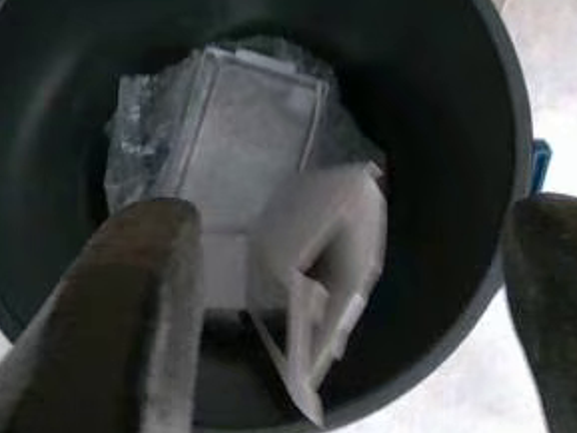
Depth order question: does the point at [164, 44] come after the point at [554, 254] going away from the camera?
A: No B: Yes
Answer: B
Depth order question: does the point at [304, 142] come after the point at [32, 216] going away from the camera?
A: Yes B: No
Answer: A
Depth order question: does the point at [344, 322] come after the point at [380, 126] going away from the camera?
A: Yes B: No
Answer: B
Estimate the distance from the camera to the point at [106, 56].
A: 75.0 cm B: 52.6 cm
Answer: B
